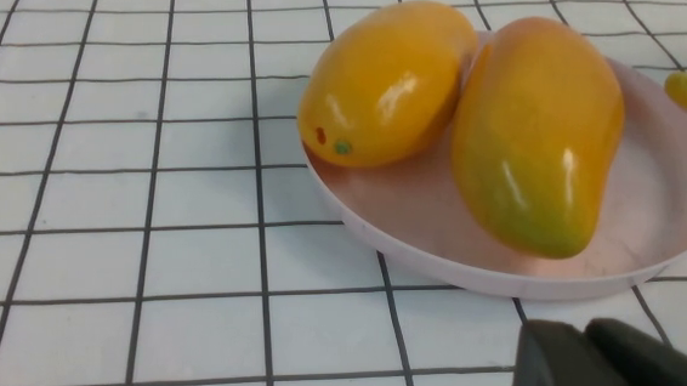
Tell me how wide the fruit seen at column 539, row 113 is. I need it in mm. My estimate is 62 millimetres.
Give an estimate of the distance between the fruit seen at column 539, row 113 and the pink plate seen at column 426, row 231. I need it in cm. 6.6 centimetres
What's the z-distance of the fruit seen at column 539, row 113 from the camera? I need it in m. It's 0.275 metres away.
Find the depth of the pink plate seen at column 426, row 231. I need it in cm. It's roughly 30.9 centimetres from the lens.
